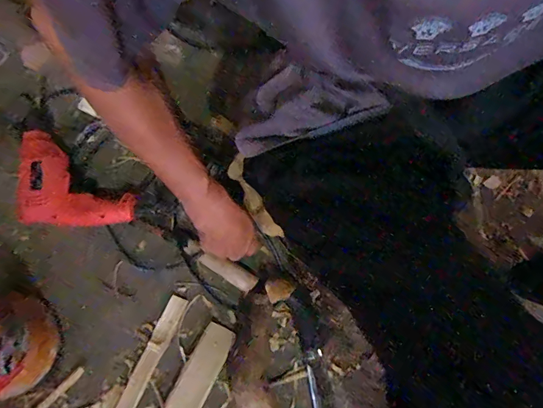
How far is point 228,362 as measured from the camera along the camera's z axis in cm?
59.5

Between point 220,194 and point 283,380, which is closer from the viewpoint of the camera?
point 220,194

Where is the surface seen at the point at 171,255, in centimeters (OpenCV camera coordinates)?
(-15.8, 8.1, 63.6)

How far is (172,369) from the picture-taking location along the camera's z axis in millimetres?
597

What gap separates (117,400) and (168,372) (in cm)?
7.8

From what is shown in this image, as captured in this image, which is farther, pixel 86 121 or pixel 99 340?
pixel 86 121

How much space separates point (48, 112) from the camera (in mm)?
709

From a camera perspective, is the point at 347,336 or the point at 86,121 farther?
the point at 86,121

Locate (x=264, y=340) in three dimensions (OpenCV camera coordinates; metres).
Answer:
(-0.009, 0.209, 0.601)

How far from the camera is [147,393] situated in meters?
0.588

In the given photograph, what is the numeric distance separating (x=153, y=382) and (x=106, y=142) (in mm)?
401

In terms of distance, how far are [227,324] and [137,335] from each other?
135 millimetres

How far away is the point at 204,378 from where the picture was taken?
23.04 inches

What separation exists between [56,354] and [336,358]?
1.365 ft

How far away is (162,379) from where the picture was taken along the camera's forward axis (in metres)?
0.593

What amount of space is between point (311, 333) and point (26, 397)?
1.367 ft

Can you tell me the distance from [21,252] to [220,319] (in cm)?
30.4

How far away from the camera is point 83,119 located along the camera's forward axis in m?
0.700

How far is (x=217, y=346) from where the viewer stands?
0.598 metres

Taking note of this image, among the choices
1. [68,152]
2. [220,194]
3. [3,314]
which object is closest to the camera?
[220,194]

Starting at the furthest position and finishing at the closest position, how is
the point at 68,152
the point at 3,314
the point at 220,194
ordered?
1. the point at 68,152
2. the point at 3,314
3. the point at 220,194

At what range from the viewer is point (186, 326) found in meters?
0.612

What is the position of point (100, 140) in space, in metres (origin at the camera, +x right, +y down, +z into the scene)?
(-0.294, -0.110, 0.694)
